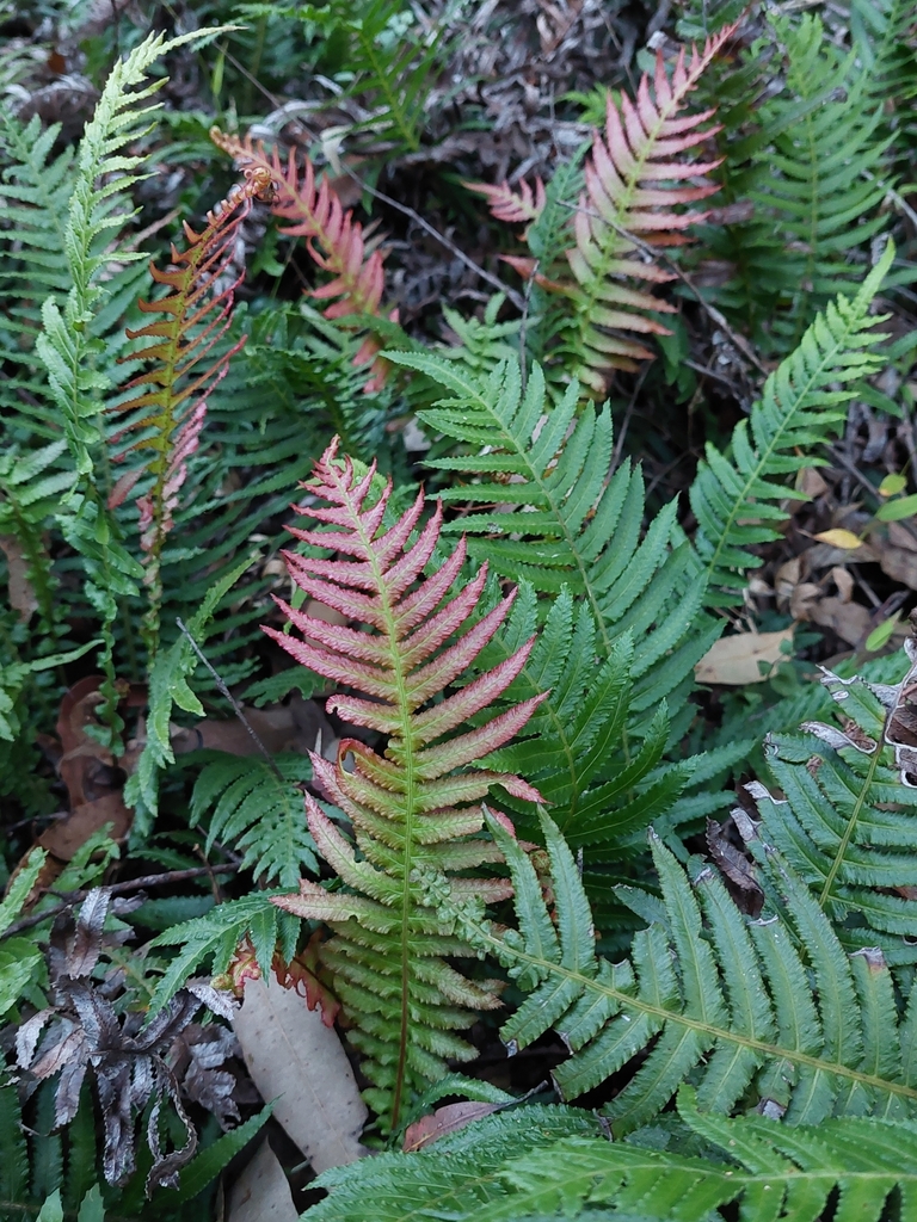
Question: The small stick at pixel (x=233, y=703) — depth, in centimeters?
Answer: 44.2 centimetres

